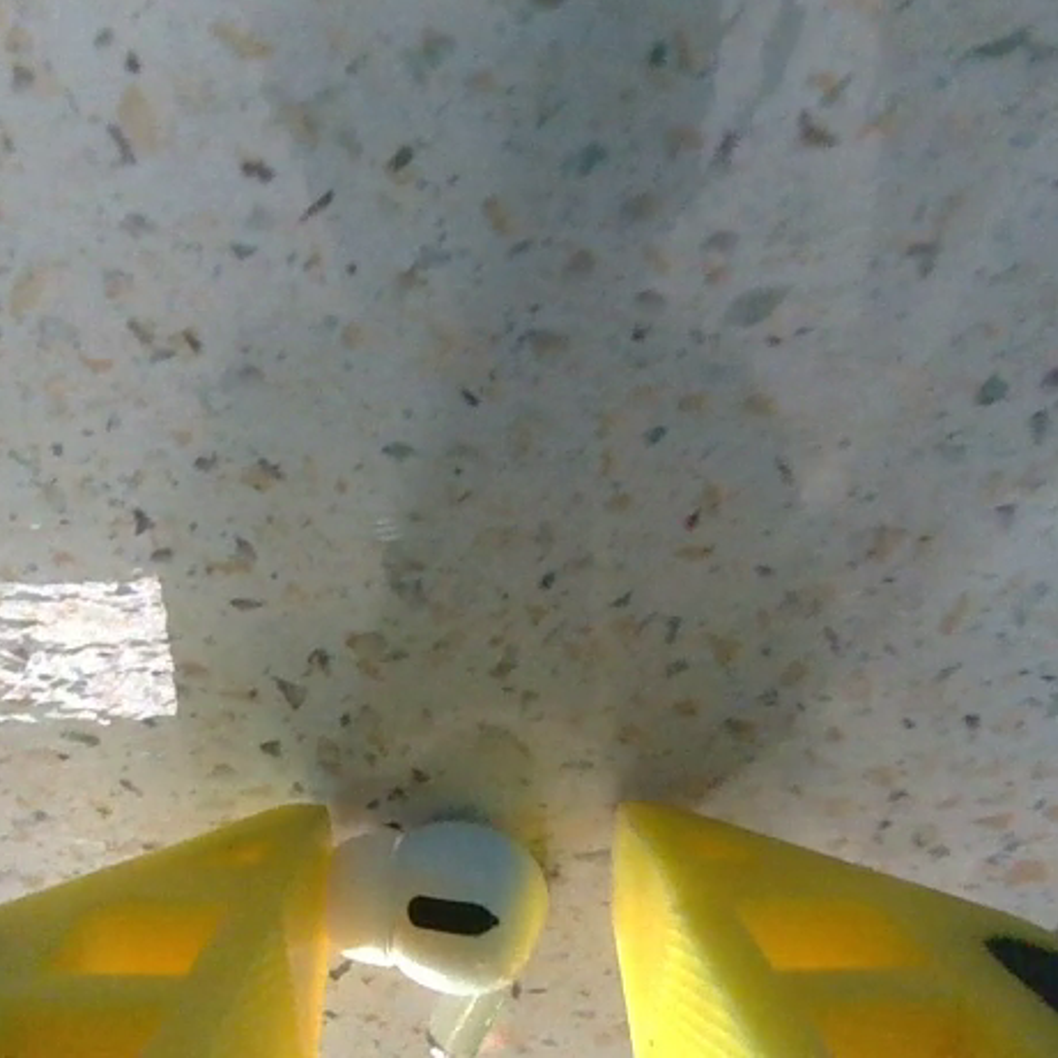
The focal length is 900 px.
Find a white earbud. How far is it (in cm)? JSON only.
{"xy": [442, 902], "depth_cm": 8.6}
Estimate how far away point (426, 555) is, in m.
0.08
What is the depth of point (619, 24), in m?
0.06
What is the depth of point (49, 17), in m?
0.06
